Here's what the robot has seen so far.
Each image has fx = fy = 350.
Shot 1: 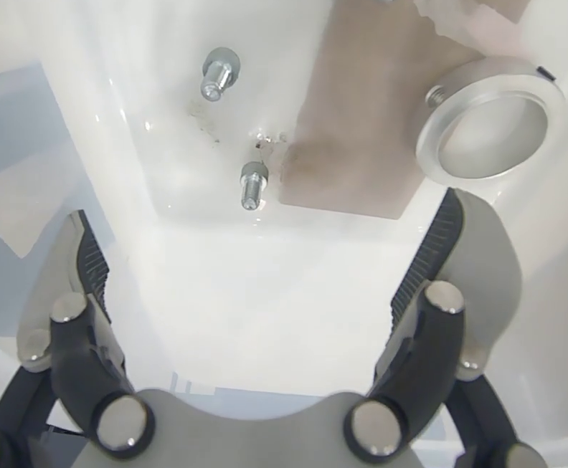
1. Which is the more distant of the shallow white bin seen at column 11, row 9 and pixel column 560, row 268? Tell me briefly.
It's pixel column 560, row 268.
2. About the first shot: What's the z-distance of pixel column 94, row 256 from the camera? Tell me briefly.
Looks like 103 mm.
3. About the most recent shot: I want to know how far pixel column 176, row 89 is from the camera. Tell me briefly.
Close to 119 mm.
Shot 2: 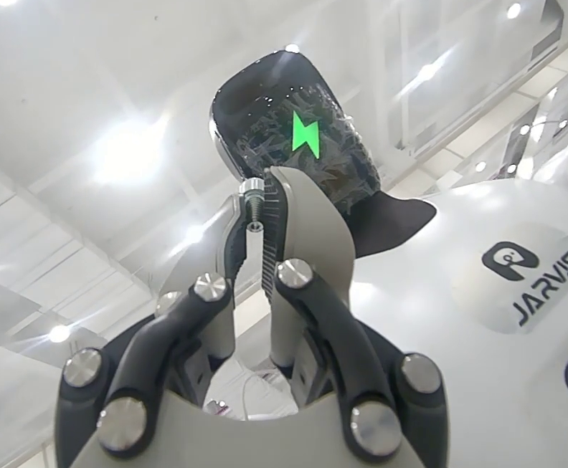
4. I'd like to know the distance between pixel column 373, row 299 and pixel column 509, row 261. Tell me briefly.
Best guess: 104 mm.
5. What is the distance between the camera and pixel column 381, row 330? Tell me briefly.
I'd say 296 mm.
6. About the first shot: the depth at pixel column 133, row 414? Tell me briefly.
Estimated at 60 mm.
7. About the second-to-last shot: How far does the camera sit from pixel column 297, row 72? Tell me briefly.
Around 116 mm.
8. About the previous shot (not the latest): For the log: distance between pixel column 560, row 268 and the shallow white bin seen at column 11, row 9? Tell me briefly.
Close to 281 mm.
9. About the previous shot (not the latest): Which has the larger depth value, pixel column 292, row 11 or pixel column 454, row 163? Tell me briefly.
Probably pixel column 454, row 163.
